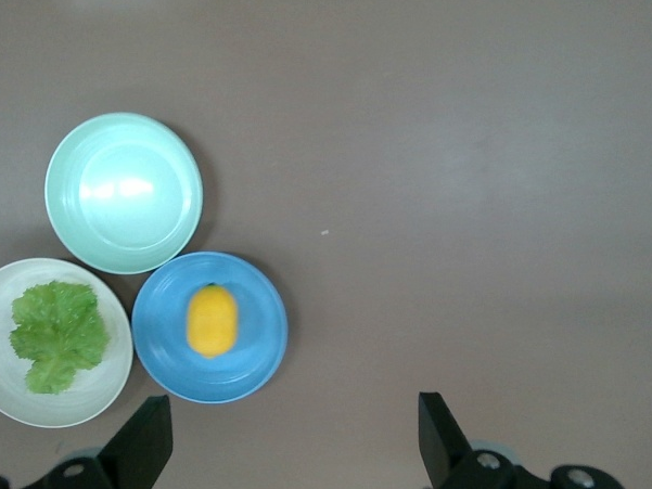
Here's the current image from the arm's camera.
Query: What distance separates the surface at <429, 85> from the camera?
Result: Roughly 51.8 centimeters.
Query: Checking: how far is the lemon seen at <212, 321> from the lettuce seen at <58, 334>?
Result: Roughly 21.6 centimeters.
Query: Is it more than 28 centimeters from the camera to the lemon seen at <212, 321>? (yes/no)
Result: Yes.
